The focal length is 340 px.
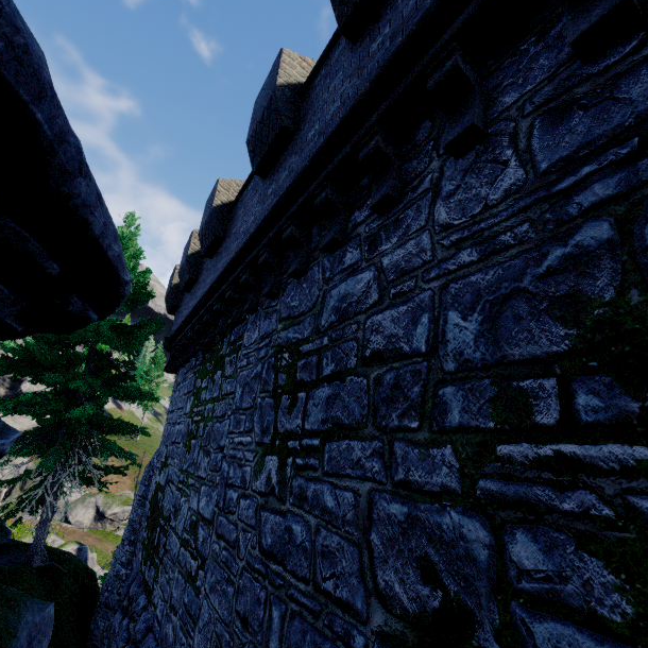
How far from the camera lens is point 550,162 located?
91.3 inches

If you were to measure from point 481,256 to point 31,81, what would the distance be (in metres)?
3.73

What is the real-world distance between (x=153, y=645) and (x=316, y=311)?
7.68 m

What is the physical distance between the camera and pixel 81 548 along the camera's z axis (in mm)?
22713

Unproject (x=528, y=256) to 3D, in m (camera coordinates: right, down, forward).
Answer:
(1.37, -0.45, 2.28)

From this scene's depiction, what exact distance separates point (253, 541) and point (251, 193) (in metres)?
6.74

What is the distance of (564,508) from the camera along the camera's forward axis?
175 cm

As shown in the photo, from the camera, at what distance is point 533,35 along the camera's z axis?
2724 millimetres

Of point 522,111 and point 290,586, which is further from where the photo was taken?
point 290,586

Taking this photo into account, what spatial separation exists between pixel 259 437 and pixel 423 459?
10.7 ft

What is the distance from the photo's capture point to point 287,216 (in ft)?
17.8

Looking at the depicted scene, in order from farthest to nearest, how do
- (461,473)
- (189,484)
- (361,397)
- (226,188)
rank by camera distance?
1. (226,188)
2. (189,484)
3. (361,397)
4. (461,473)

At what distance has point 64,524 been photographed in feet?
106

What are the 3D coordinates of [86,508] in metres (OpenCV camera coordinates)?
(-24.23, 18.81, 34.61)

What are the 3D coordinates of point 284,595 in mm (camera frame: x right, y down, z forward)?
(-430, 2929, 3634)

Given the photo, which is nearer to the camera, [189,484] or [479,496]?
[479,496]

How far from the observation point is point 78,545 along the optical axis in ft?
73.8

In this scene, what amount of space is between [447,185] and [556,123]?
902mm

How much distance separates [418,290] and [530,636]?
2.37 m

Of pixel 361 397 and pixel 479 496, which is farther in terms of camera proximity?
pixel 361 397

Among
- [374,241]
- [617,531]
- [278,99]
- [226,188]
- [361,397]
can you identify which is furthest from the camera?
[226,188]

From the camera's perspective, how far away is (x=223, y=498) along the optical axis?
5837 mm

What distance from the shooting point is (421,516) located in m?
2.46
